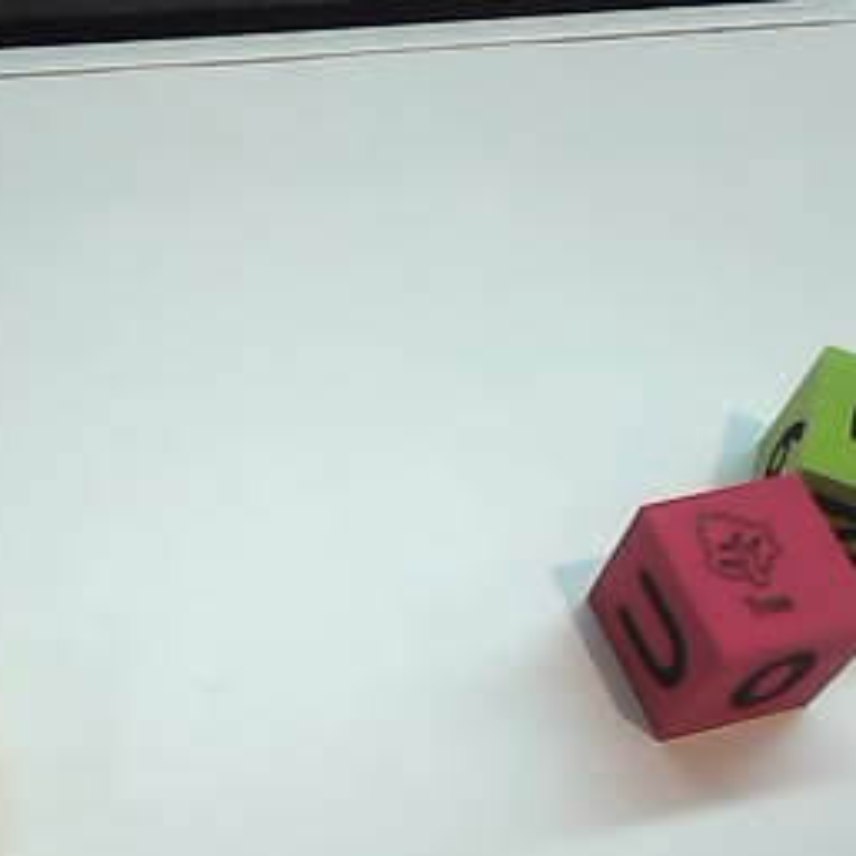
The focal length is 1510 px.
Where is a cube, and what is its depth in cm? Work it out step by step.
Location: (734, 604)
Opposite edges: (620, 658), (840, 548)
Apparent size = √((840 − 620)² + (658 − 548)²) = 246 px
True size ≈ 6.8 cm
Depth = focal length × true size / apparent size = 1510 × 6.8 / 246 = 41.7 cm
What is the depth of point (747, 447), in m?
0.504
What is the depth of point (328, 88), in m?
0.579
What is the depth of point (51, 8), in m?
0.588
